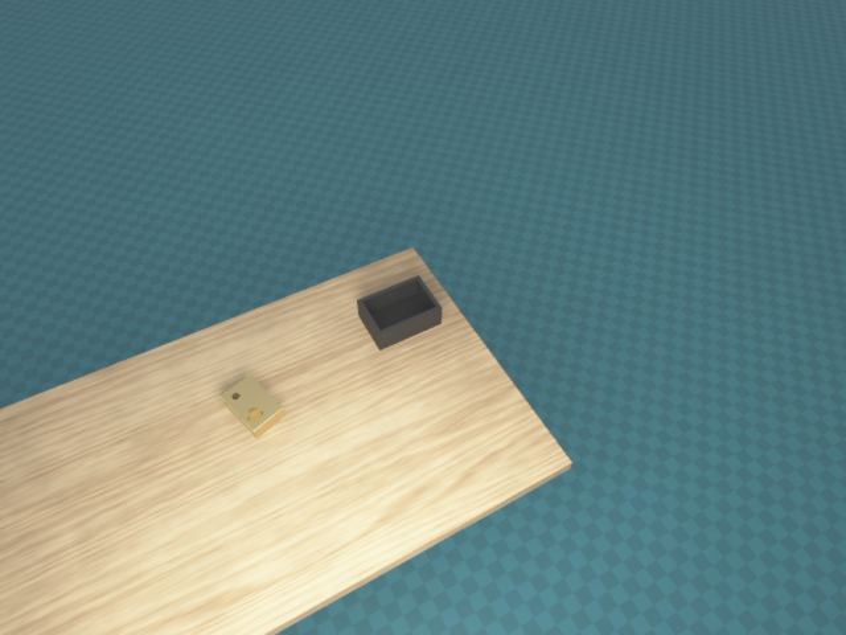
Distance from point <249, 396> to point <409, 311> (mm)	304
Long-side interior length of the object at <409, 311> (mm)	105
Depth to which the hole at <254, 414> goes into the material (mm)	18
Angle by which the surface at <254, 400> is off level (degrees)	1
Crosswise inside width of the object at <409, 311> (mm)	69
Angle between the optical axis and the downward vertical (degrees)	37
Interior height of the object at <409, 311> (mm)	37
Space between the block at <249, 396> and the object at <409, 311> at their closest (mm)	186
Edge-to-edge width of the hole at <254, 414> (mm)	25
